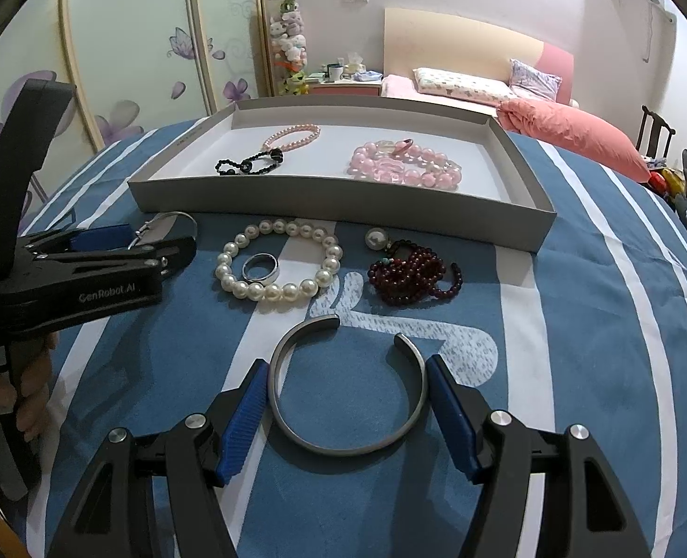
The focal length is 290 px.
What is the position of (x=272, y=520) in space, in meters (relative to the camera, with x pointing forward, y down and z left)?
(0.081, 0.094, 0.029)

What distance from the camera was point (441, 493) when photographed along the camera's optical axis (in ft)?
0.281

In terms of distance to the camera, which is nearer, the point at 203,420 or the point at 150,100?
the point at 203,420

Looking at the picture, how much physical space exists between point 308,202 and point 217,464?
0.151 metres

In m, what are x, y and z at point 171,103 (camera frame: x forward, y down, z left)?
(0.982, -0.820, 0.797)

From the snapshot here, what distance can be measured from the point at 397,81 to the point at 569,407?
2.006 m

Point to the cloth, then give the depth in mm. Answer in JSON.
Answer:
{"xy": [584, 313], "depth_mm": 134}

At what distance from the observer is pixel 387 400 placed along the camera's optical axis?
0.114 m

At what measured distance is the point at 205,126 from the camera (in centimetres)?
27.4

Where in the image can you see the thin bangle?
(171, 221)

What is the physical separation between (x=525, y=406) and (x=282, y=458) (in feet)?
0.361

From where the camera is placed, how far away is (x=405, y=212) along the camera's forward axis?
0.167 m

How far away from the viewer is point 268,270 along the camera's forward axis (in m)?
0.163

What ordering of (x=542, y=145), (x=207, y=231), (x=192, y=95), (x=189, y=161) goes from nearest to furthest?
(x=207, y=231) → (x=189, y=161) → (x=542, y=145) → (x=192, y=95)

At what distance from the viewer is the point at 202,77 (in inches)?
43.93

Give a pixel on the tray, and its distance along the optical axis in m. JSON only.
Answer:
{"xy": [340, 203], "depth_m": 0.171}

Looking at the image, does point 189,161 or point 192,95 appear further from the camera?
point 192,95

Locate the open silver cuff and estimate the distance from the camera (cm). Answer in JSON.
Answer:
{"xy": [347, 390], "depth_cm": 11.8}

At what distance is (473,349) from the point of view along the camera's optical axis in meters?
0.127

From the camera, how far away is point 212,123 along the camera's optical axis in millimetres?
285

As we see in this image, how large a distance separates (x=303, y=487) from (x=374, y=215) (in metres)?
0.150
